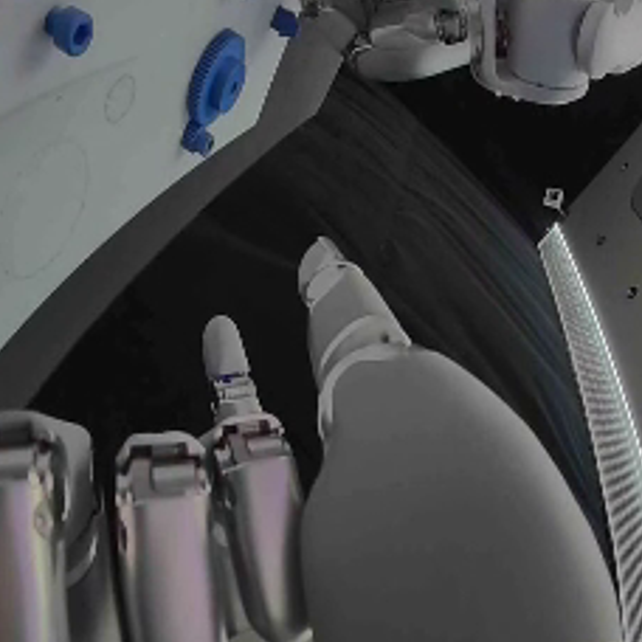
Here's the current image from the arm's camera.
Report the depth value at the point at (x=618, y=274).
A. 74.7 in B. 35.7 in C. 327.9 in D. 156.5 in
A

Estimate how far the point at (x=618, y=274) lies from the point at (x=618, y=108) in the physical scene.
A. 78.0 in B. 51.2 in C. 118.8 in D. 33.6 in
B

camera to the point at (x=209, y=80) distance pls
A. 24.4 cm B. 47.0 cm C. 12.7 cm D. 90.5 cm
A

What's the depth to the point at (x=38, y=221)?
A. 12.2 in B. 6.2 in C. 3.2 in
B

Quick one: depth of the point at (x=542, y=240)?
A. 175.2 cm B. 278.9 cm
B

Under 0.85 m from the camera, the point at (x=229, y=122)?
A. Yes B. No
A

